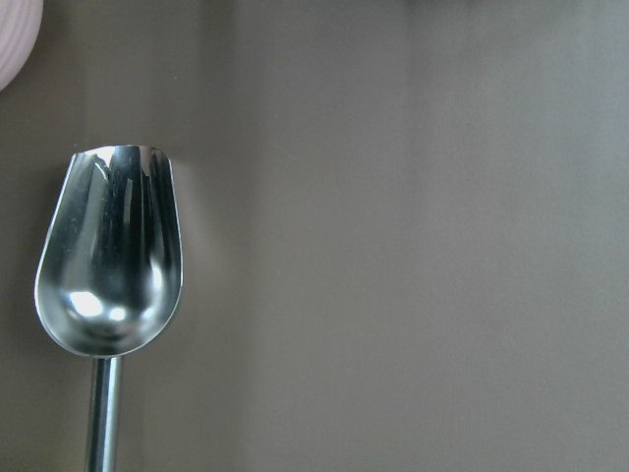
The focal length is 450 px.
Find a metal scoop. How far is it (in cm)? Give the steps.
Pixel: (108, 282)
Opposite edges: (35, 285), (167, 323)
Size in the image = √((167 - 35)² + (323 - 285)²) = 137 px
Real size ≈ 8.8 cm
Distance from the camera = focal length × real size / size in the image = 450 × 8.8 / 137 = 28.9 cm
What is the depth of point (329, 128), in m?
0.332
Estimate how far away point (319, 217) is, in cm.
33.4
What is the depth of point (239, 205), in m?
0.335
